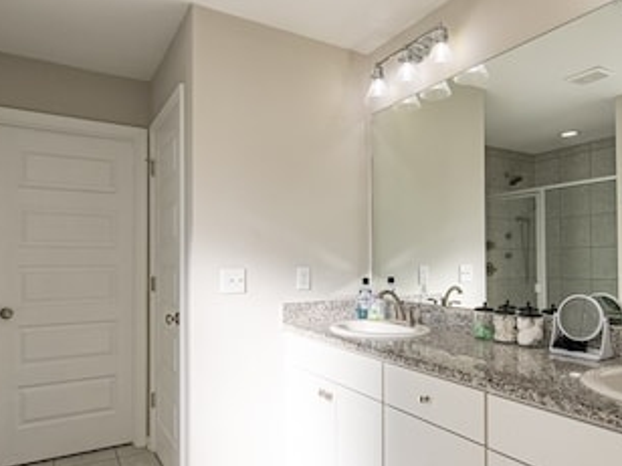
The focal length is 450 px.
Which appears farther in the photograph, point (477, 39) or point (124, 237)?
point (124, 237)

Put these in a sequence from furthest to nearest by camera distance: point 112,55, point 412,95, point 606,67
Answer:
1. point 112,55
2. point 412,95
3. point 606,67

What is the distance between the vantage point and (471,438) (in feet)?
4.03

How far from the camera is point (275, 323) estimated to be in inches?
90.3

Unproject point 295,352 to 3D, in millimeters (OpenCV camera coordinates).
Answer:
(-64, 600, 2221)

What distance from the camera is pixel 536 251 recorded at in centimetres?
177

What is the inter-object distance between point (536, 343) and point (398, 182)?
1132 millimetres

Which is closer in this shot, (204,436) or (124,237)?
(204,436)

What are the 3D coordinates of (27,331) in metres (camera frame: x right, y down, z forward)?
(-1.68, 0.60, 2.78)

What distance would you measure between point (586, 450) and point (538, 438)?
0.12 m

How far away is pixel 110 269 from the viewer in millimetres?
3003

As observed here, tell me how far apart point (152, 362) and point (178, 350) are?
821 millimetres

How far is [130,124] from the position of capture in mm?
3069

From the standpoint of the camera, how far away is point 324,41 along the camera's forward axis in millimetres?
2516

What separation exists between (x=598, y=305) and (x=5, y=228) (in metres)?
3.06

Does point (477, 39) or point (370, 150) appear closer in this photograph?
point (477, 39)

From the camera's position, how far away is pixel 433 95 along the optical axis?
7.17 ft

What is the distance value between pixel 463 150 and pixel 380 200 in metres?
0.58

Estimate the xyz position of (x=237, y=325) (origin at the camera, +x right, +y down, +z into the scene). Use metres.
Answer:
(-0.35, 0.46, 2.20)

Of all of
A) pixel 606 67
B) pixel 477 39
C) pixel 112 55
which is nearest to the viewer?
pixel 606 67

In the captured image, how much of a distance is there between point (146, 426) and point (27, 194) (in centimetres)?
162

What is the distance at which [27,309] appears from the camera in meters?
2.79

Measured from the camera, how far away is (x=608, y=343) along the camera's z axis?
1400 millimetres
